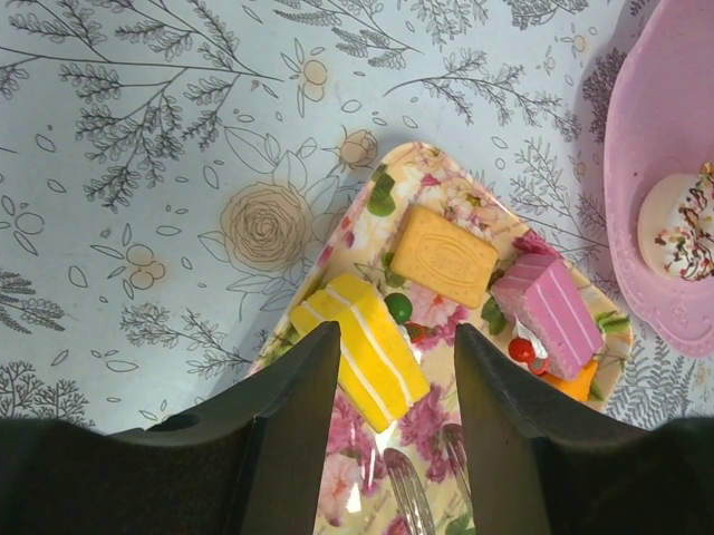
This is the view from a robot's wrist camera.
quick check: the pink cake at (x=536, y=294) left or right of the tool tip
For the pink cake at (x=536, y=294), it's right.

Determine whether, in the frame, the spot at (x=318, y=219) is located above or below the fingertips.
The spot at (x=318, y=219) appears above the fingertips in the frame.

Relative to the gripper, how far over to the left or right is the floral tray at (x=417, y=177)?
Something like 8 millimetres to the right.

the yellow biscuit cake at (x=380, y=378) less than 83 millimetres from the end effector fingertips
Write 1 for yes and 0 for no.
1

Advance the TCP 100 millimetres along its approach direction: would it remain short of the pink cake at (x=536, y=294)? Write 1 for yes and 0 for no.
0

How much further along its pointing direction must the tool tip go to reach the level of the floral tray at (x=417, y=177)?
Looks like 107 millimetres.

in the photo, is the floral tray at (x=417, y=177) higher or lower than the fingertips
In the photo, the floral tray at (x=417, y=177) appears higher than the fingertips.

